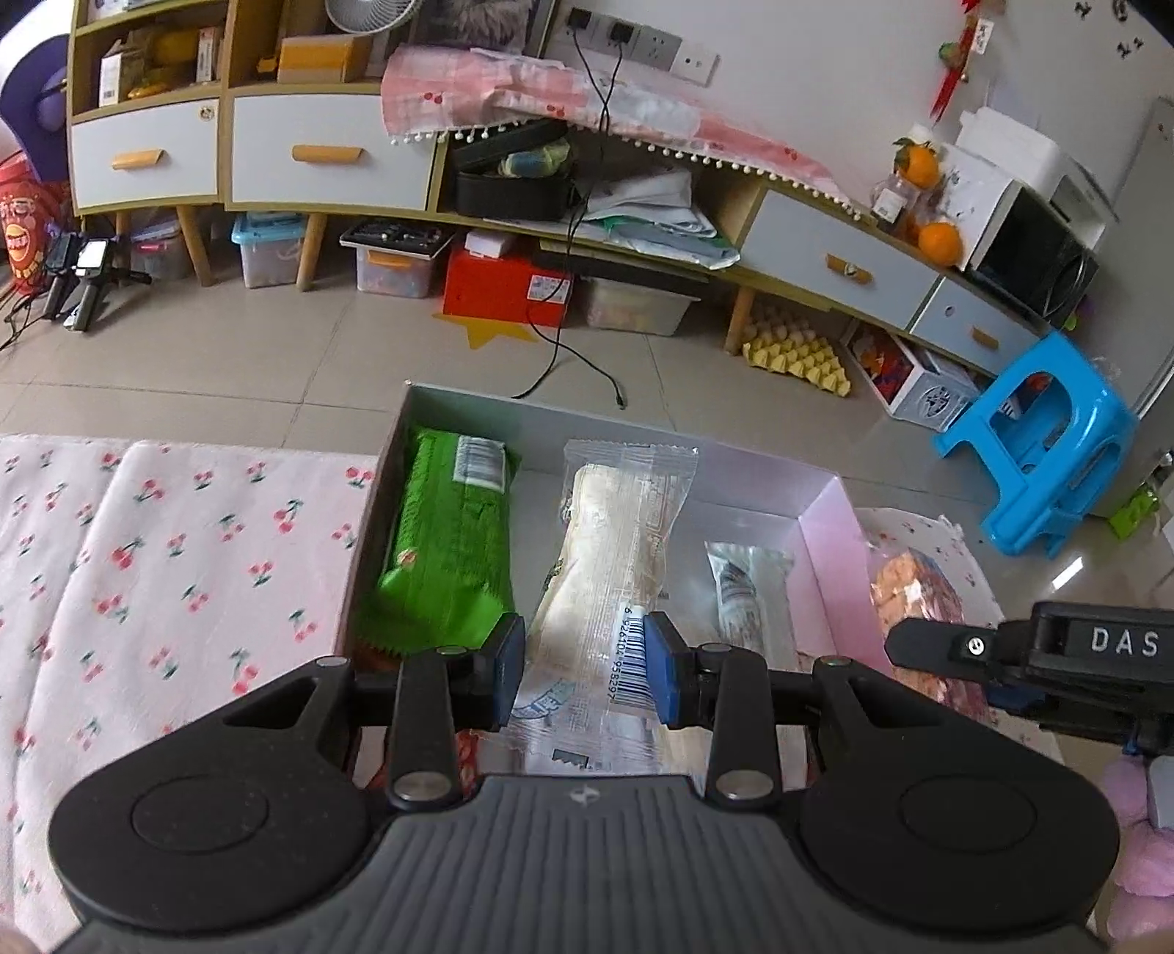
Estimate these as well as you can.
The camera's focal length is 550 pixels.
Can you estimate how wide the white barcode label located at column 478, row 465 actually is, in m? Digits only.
0.021
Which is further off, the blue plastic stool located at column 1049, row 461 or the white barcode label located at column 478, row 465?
blue plastic stool
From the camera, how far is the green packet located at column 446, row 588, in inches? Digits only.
7.2
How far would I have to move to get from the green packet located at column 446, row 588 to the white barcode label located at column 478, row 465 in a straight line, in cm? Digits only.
5.8
